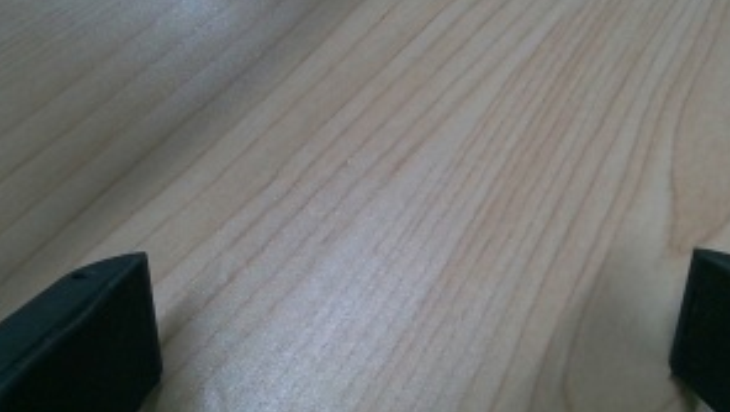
**Give me the depth of the surface at x=541, y=275. Report lengths in millimeters.**
The z-distance from the camera to the surface at x=541, y=275 is 131 millimetres.

**How far into the scene is the surface at x=573, y=388, counting from the camera in millimeters?**
The depth of the surface at x=573, y=388 is 118 millimetres.

**Compare the depth of the surface at x=464, y=309 and the surface at x=718, y=356; which is closer to the camera?**
Out of the surface at x=464, y=309 and the surface at x=718, y=356, closest to the camera is the surface at x=718, y=356.

**What's the depth of the surface at x=593, y=381 in this frame in millimeters?**
Measured from the camera, the surface at x=593, y=381 is 119 millimetres away.

**Work out how far the surface at x=240, y=82 is from the camera's viewpoint. Report lengths in millimeters.**
Measured from the camera, the surface at x=240, y=82 is 159 millimetres away.

**Let me know the depth of the surface at x=336, y=136. Report lengths in millimeters.**
Judging by eye, the surface at x=336, y=136 is 150 millimetres from the camera.

